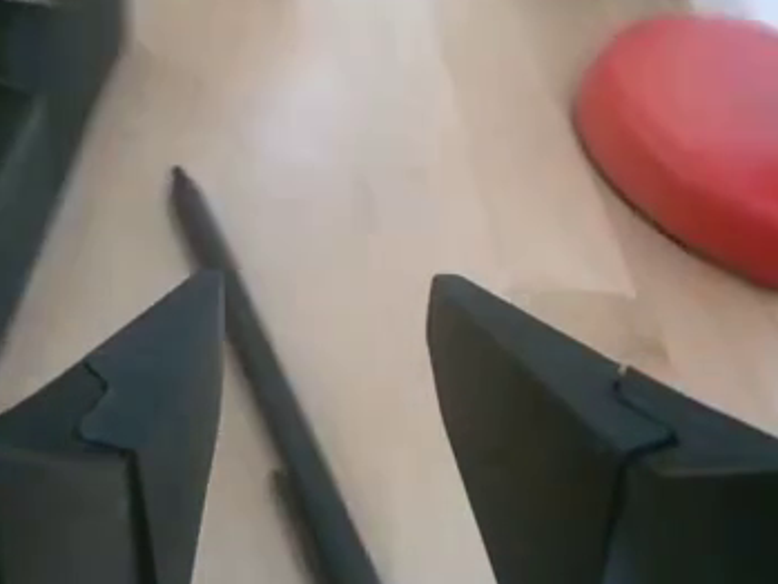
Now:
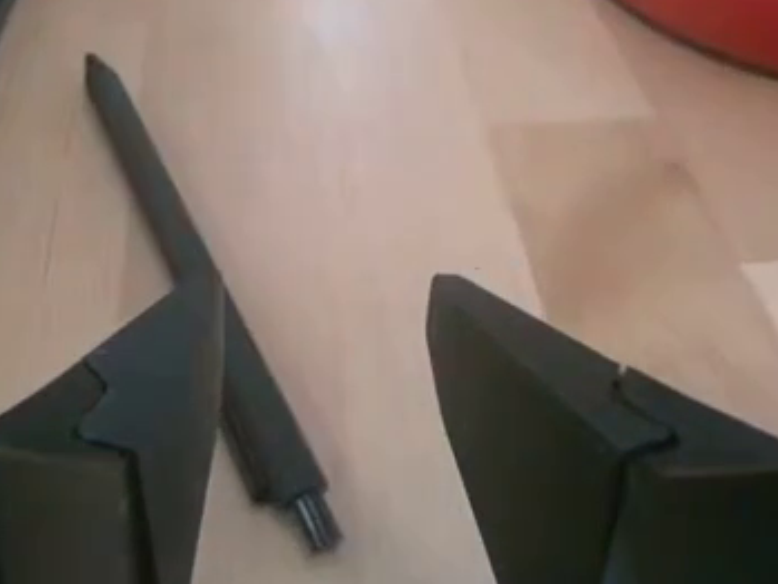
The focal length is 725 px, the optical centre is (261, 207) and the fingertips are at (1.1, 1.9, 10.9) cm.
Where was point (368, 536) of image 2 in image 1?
out of view
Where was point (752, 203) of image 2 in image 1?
[712, 385]
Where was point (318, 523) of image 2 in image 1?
out of view
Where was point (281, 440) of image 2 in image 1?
[344, 544]
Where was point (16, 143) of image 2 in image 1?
[109, 241]
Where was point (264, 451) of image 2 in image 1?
[329, 553]
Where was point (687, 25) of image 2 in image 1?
[666, 219]
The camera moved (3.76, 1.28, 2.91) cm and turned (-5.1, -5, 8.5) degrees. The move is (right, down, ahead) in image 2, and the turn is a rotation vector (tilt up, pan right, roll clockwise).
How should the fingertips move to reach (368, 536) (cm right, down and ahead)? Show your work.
Same point in image 1: out of view, so can't triangulate
Depth by eye: about 12.2 cm
Right of the camera = (x - centre x) * depth / focal length = (368 - 261) * 12.2 / 725 = 1.8 cm
Down from the camera = (y - centre y) * depth / focal length = (536 - 207) * 12.2 / 725 = 5.5 cm
Offset = (right, down, depth) - fingertips = (1.8, 5.5, 12.2) - (1.1, 1.9, 10.9) = (0.7, 3.6, 1.3) cm
Would the fingertips close on that exact spot? no
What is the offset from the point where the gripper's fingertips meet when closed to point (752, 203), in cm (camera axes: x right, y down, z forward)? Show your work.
Same point in image 1: (712, 385)
Lens distortion: small
With the camera's turn undone = (712, 385) rotated by (5.1, 5, -8.5) degrees = (816, 251)
Disparity in x = 816 - 752 = 64 px
Pixels from centre = 816 - 261 = 555 px
Depth = (focal length * move right - pixels from centre * move ahead) / disparity = (725 * 3.76 - 555 * 2.91) / 64 = (2726 - 1615.05) / 64 = 1110.95 / 64 = 17.4 cm
Right of the camera: about 12.0 cm
Down from the camera: about -0.1 cm
Offset = (right, down, depth) - fingertips = (12.0, -0.1, 17.4) - (1.1, 1.9, 10.9) = (10.9, -2.0, 6.5) cm
Would the fingertips close on that exact spot? no
